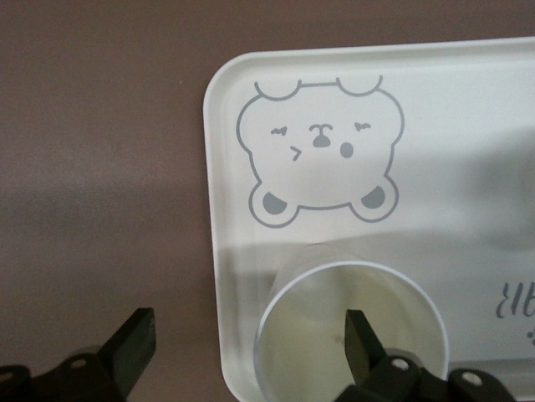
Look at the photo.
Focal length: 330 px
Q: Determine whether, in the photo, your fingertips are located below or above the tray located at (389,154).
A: below
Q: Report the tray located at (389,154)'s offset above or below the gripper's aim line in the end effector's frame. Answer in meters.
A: 0.090 meters up
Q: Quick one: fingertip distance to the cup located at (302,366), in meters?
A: 0.043 meters
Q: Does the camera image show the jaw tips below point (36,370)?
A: no
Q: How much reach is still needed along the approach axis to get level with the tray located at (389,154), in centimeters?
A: 4.6 centimeters
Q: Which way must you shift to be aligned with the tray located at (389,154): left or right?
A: right
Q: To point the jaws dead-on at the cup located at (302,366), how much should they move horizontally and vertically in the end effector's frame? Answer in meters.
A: 0.028 meters right, then 0.029 meters down
